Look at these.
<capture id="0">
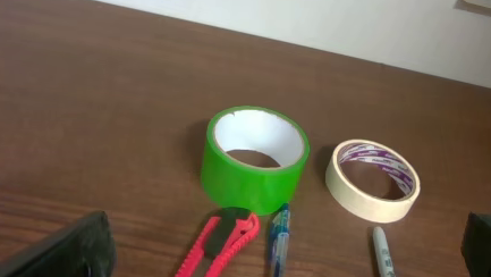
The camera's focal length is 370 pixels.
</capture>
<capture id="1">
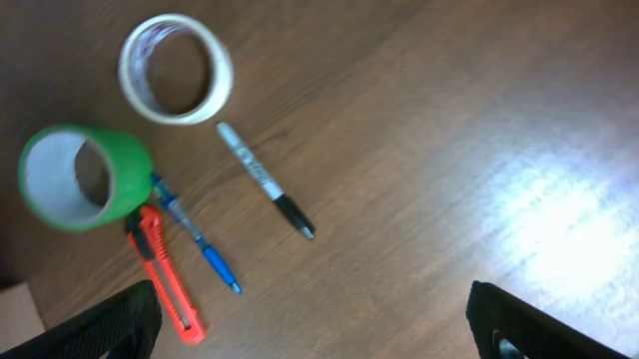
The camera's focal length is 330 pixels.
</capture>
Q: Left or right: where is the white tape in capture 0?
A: right
